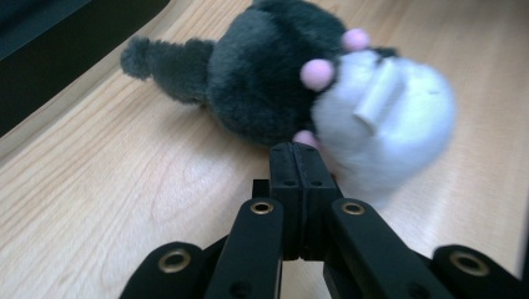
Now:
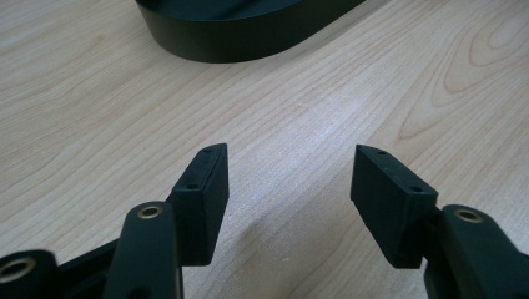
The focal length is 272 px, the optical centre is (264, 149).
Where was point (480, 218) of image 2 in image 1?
on the gripper
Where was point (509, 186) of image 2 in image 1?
out of view
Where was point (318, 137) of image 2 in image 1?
out of view
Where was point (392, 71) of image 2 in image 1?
[35, 255]
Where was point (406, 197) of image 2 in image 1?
on the gripper
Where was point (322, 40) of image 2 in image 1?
out of view
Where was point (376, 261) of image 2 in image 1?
out of view
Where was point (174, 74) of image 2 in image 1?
out of view
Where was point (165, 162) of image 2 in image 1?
out of view
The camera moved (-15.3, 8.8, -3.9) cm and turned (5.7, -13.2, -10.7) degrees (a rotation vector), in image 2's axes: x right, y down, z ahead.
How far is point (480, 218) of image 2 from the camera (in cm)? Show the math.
Match in image 1: it moves with the camera, so can't triangulate
Depth by eye ≈ 6.4 cm
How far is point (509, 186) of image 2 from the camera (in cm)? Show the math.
Match in image 1: out of view, so can't triangulate
Depth by eye ≈ 12.0 cm
